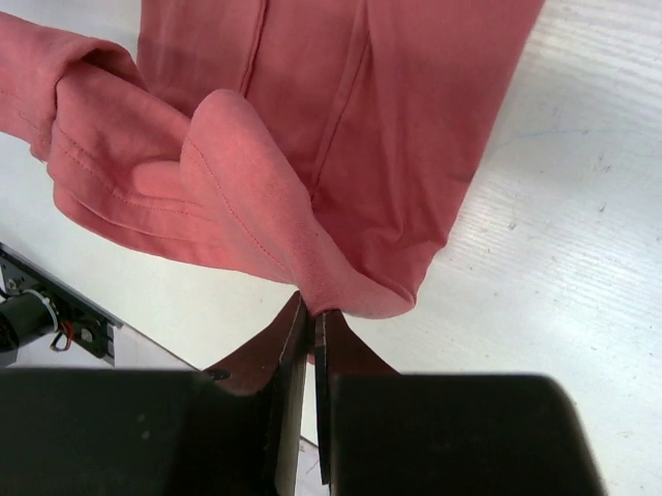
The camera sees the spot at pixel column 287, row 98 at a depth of 0.274 m.
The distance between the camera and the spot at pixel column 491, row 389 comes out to 0.034 m.
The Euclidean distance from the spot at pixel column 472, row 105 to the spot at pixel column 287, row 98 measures 0.121 m.
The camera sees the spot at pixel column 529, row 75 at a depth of 0.216 m.
